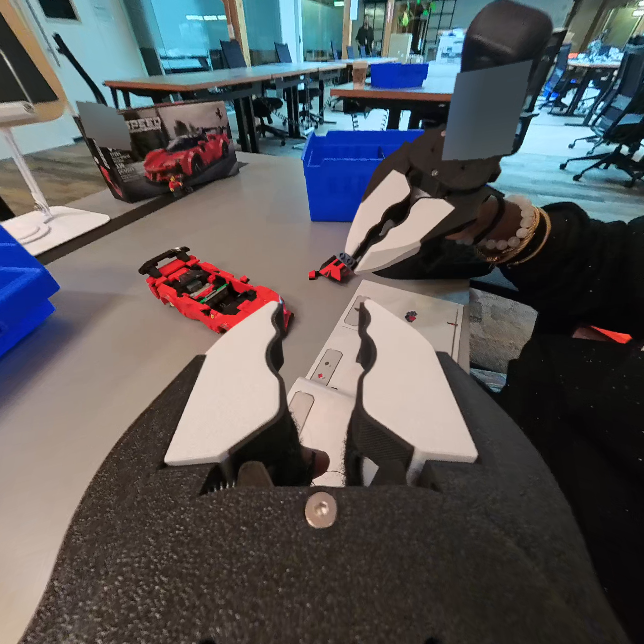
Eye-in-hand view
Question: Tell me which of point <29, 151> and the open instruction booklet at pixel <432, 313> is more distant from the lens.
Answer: Farther: point <29, 151>

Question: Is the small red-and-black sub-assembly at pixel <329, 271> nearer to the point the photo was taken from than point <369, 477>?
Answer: no

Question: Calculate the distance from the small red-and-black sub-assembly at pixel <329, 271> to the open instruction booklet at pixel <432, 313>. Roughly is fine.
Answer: About 14cm apart.

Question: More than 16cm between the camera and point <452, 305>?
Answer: yes

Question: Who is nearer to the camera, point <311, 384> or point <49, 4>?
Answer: point <311, 384>

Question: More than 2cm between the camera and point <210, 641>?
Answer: yes

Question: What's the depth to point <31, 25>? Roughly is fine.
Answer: Close to 312cm.

